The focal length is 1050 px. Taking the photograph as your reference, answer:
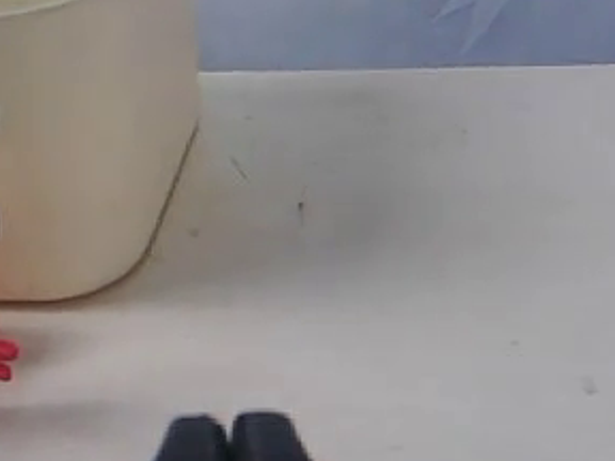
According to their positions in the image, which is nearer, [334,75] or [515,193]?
[515,193]

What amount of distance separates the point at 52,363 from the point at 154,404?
56mm

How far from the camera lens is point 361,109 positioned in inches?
25.67

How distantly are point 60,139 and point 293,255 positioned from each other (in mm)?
135

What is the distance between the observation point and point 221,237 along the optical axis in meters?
0.53

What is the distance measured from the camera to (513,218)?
0.53 metres

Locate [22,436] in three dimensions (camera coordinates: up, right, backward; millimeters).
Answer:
(-81, -113, -411)

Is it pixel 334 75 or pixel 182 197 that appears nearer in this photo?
pixel 182 197

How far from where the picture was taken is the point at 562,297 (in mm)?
473

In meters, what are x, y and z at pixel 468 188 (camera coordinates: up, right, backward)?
(0.022, 0.084, -0.561)

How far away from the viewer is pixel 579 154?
1.925 ft

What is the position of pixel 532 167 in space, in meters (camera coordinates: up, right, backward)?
(0.034, 0.121, -0.578)

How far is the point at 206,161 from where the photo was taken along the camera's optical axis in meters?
0.60

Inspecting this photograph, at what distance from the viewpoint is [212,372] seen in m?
0.44

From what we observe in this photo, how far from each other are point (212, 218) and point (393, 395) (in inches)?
6.57

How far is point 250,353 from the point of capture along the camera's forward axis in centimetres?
44.9

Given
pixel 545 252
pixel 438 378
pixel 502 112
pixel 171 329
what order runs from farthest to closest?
pixel 502 112 > pixel 545 252 > pixel 171 329 > pixel 438 378

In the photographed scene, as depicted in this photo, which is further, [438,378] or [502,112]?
[502,112]

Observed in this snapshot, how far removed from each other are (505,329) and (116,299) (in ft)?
0.58

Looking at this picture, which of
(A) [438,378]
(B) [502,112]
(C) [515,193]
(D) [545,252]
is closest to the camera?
(A) [438,378]

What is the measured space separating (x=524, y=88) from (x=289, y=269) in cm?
23.9

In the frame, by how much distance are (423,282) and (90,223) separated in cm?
15.4

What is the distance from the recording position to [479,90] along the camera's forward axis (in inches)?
26.26
